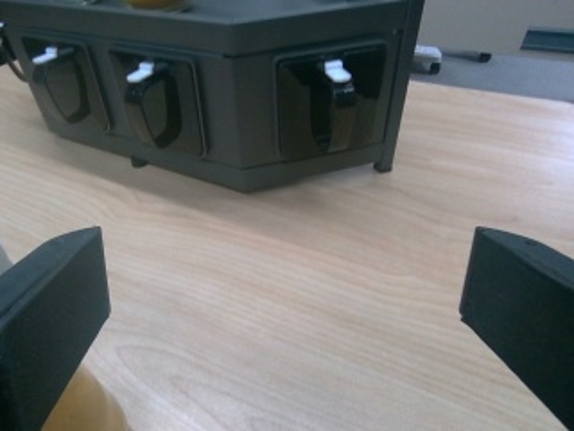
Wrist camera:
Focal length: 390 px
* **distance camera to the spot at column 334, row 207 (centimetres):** 35
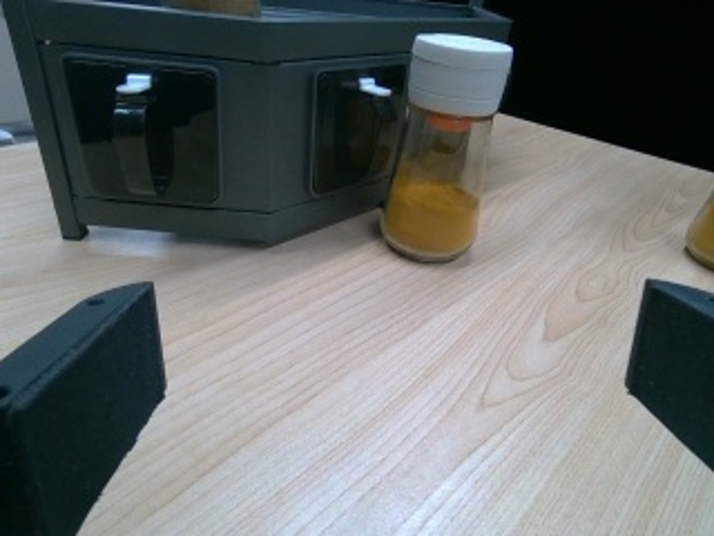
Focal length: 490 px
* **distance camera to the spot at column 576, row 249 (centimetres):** 38
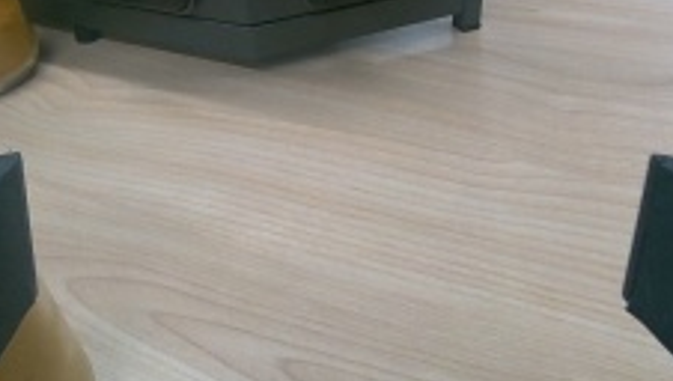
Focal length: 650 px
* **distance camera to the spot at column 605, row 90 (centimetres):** 36
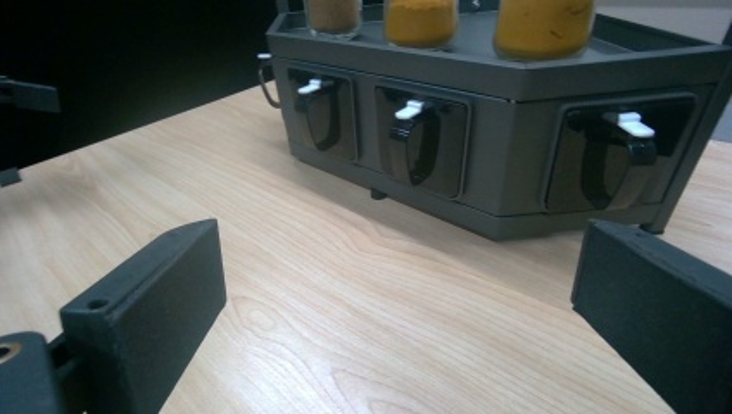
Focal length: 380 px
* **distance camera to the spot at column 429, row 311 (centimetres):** 27
